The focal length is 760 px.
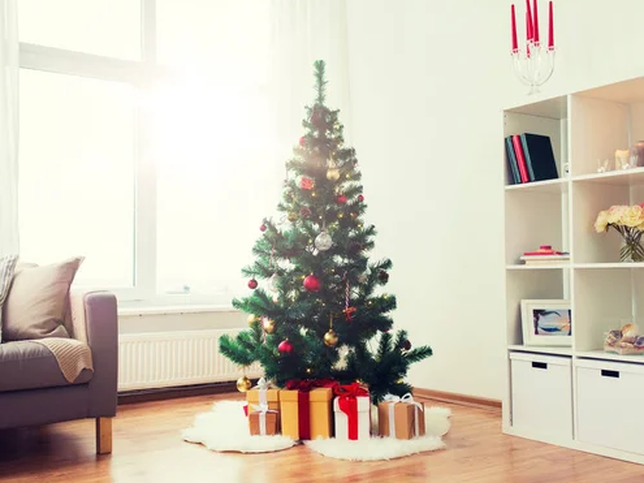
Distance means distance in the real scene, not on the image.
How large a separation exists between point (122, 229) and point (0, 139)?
3.08ft

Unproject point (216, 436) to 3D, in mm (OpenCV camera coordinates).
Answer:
(-442, 818, 3194)

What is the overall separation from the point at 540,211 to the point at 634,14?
0.93 m

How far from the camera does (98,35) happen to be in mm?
4505

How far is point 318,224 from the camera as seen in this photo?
135 inches

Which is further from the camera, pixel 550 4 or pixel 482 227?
pixel 482 227

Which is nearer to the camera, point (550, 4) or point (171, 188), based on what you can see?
point (550, 4)

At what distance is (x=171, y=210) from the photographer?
15.5ft

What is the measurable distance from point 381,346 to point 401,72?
6.18ft

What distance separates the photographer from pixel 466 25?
413 cm

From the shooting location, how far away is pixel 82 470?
2.76 metres

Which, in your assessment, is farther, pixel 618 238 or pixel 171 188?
pixel 171 188

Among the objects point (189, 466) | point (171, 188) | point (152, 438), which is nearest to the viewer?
point (189, 466)

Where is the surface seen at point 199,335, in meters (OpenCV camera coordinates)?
(-0.70, 0.54, 4.40)

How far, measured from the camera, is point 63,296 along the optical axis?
320cm

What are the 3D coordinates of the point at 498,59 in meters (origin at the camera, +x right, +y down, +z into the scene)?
(0.91, -0.94, 3.94)

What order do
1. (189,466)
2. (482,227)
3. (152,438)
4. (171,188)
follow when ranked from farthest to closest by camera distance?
(171,188)
(482,227)
(152,438)
(189,466)

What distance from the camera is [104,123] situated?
4.51m

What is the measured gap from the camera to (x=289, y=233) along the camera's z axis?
341cm

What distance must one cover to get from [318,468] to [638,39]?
222cm

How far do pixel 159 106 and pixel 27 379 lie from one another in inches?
91.1

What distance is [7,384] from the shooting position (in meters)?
2.74

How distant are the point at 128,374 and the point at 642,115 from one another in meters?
2.87
